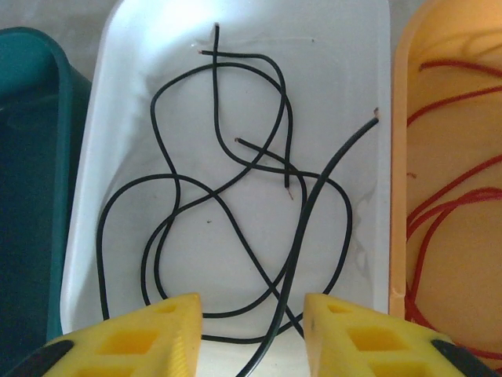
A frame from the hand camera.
How far away from the fingertips is the orange tray at [455, 141]? (Unit: millimetres) Leave out the unit. 172
From the fingertips, how would one move along the gripper's axes to arrive at the white tray at [345, 63]? (Unit: millimetres) Leave out the unit. Use signs: + is right and up and forward. (+63, +60, +154)
